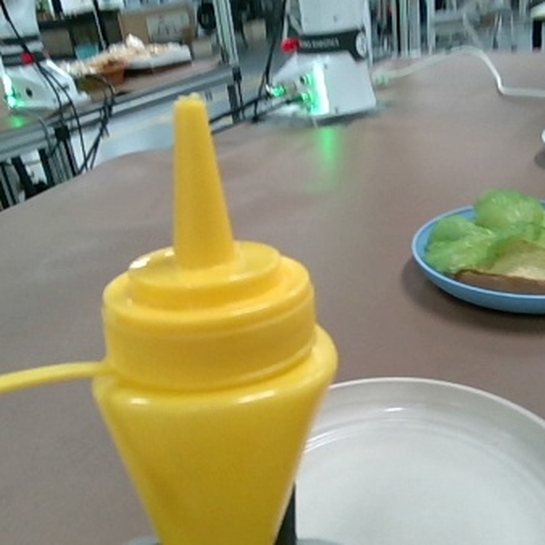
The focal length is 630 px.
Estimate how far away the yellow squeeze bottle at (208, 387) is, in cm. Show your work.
Physical size: about 3.5 cm
Endpoints: (107, 359), (312, 417)
Size in the image = sqrt((312 - 107)^2 + (417 - 359)^2) = 213 px
Depth = focal length * physical size / size in the image = 630 * 3.5 / 213 = 10.4 cm
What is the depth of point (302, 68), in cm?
110.5
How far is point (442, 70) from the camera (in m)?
1.433
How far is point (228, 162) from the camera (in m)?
0.960
